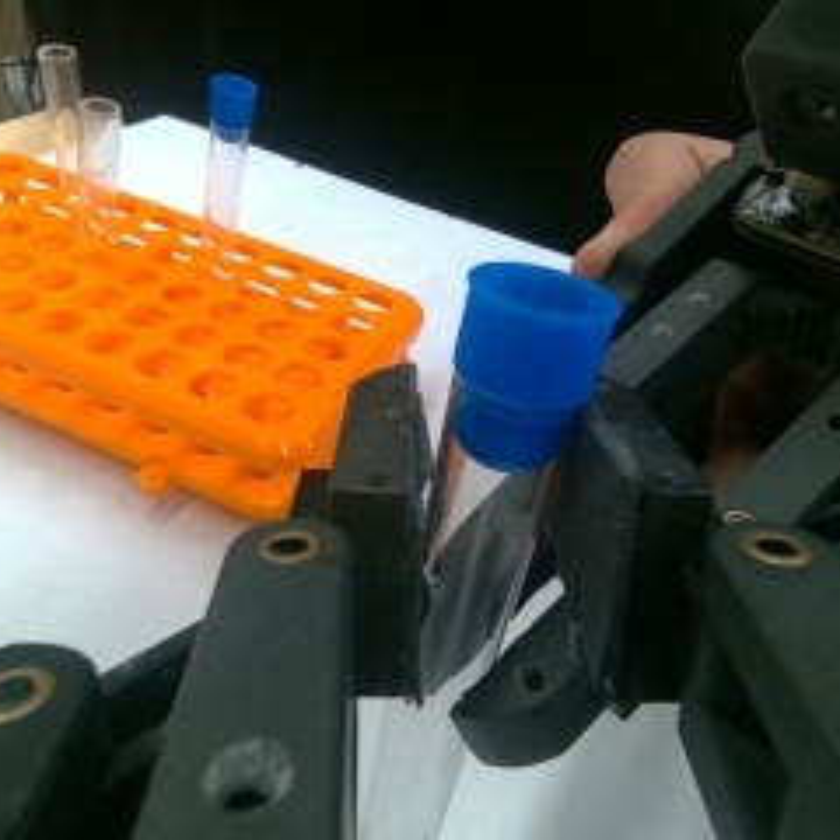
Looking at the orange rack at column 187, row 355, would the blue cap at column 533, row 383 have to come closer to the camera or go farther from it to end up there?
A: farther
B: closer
A
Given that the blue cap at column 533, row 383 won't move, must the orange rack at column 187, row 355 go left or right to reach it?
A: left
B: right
B
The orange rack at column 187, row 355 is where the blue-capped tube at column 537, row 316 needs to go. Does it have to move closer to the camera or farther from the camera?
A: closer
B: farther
B
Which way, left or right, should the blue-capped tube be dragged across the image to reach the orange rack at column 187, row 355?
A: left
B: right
A
